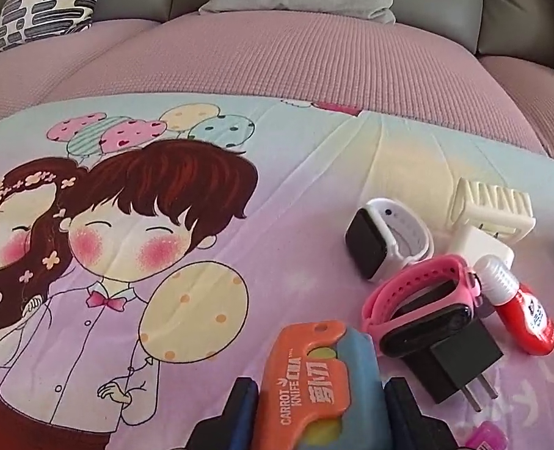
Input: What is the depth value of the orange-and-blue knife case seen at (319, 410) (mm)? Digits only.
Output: 96
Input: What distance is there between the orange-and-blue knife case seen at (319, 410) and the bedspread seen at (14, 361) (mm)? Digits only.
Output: 184
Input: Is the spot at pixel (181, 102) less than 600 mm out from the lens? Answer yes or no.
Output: yes
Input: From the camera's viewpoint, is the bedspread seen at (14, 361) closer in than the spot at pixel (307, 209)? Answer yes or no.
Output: yes
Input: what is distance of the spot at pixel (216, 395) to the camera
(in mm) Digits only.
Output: 164
